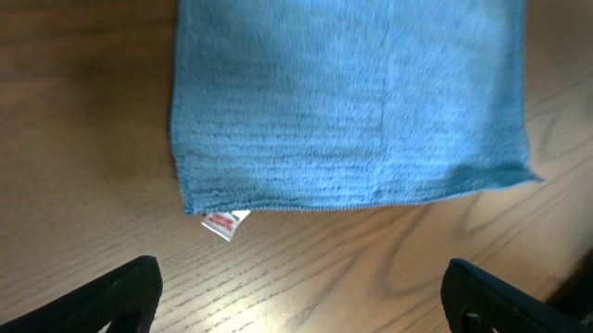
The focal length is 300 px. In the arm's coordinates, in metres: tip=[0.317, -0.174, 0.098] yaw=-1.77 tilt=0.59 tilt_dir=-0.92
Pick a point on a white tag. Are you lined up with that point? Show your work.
White tag: at (223, 222)
Where the gripper would land: (231, 215)
Error right in the picture ~ -0.005 m
Error up in the picture ~ -0.004 m
Picture right, in the arm's axes = (cos(yaw), sin(yaw)) = (cos(-1.77), sin(-1.77)) = (-0.198, -0.980)
Picture up, in the arm's axes = (-sin(yaw), cos(yaw)) = (0.980, -0.198)
Move = error right * picture right + error up * picture up = -0.005 * (-0.198, -0.980) + (-0.004) * (0.980, -0.198) = (-0.003, 0.006) m
Goal = tip + move = (0.317, -0.174) + (-0.003, 0.006) = (0.314, -0.168) m
Distance to move = sqrt((-0.003)**2 + 0.006**2) = 0.007 m
Lined up (within 0.02 m)? 0.007 < 0.02, so yes
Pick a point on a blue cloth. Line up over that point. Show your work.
Blue cloth: at (348, 97)
Where the gripper would land: (231, 215)
Error right in the picture ~ 0.084 m
Error up in the picture ~ 0.080 m
Picture right, in the arm's axes = (cos(yaw), sin(yaw)) = (cos(-1.77), sin(-1.77)) = (-0.198, -0.980)
Picture up, in the arm's axes = (-sin(yaw), cos(yaw)) = (0.980, -0.198)
Move = error right * picture right + error up * picture up = 0.084 * (-0.198, -0.980) + 0.080 * (0.980, -0.198) = (0.062, -0.098) m
Goal = tip + move = (0.317, -0.174) + (0.062, -0.098) = (0.379, -0.272) m
Distance to move = sqrt(0.062**2 + (-0.098)**2) = 0.116 m
Lined up before moving (within 0.02 m)? 0.116 >= 0.02, so no
